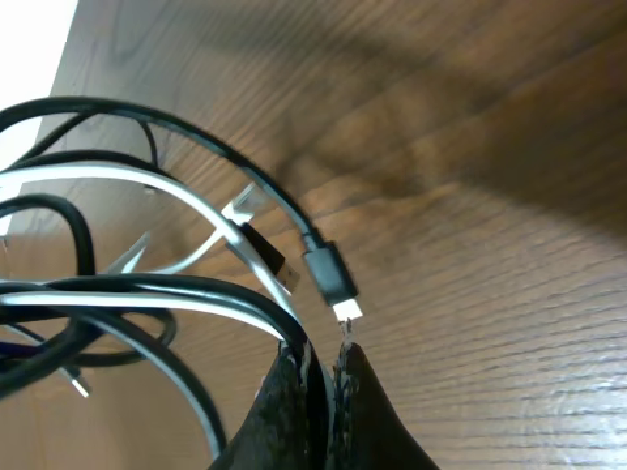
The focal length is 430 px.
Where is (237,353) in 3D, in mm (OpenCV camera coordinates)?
(-49, 76, 272)

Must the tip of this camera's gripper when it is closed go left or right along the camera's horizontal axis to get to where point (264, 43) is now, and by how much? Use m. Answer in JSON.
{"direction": "left", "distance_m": 0.026}

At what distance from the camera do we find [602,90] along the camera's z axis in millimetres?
120

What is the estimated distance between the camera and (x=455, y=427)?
165mm

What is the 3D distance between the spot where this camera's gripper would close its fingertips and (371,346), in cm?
10.1

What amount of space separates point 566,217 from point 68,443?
744 millimetres

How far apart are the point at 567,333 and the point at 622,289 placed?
2.1 centimetres

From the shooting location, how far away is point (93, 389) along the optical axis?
0.51 m

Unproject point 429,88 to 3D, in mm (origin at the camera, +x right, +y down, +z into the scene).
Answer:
(43, -55, 159)

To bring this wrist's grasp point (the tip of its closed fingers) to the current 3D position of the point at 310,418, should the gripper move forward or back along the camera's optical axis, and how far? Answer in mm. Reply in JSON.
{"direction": "back", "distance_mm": 26}

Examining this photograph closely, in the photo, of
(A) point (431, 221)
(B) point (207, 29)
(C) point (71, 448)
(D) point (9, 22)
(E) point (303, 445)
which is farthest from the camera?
(C) point (71, 448)

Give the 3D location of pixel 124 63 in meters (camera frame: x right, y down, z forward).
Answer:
(-0.159, -0.144, 0.353)

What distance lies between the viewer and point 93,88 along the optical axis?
41.2 centimetres

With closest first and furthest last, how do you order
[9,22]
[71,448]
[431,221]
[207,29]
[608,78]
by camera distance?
[608,78] < [431,221] < [207,29] < [9,22] < [71,448]

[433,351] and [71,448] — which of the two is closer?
[433,351]

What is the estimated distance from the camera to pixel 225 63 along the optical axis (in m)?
0.25

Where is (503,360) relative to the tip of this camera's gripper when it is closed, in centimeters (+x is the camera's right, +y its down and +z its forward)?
(6.7, 1.0, 5.3)

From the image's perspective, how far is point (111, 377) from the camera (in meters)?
0.45

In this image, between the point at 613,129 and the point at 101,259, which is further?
the point at 101,259

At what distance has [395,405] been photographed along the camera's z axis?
0.606ft

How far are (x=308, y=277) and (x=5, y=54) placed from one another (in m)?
0.47

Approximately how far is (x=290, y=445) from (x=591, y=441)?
0.393 feet

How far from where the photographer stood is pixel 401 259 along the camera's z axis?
0.17 metres

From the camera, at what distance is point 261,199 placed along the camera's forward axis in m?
0.24

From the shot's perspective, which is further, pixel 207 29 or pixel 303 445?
pixel 207 29

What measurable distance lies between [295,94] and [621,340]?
165 mm

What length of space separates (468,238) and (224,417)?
8.68 inches
